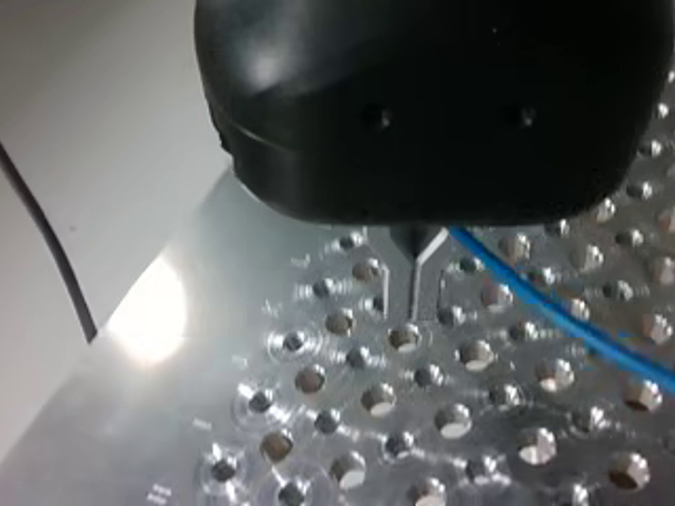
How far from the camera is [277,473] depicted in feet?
0.518

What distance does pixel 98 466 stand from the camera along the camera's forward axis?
170 millimetres

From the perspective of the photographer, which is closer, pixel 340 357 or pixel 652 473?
pixel 652 473

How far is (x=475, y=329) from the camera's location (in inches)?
6.79

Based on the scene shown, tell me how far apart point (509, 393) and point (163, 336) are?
0.103m

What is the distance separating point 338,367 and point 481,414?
4.1 centimetres

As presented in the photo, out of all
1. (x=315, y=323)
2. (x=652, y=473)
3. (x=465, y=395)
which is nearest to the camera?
(x=652, y=473)

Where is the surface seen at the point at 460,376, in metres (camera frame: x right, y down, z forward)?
(0.032, 0.032, 0.164)

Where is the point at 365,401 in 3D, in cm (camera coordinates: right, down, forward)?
(0.7, 3.9, 16.6)

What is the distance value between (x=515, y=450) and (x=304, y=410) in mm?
54

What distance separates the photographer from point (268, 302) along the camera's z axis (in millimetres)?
195

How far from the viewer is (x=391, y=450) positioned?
6.11 inches

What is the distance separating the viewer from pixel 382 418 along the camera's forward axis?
0.529ft

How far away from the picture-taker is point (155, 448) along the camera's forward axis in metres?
0.170

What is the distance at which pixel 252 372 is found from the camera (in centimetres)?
17.9

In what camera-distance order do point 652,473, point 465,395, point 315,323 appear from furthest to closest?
point 315,323 > point 465,395 > point 652,473

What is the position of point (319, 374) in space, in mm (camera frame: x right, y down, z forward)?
(-5, 33, 174)

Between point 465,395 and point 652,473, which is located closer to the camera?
point 652,473

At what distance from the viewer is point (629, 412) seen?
148 millimetres

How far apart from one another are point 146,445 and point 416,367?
0.074 meters

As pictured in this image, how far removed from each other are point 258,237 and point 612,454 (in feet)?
0.412
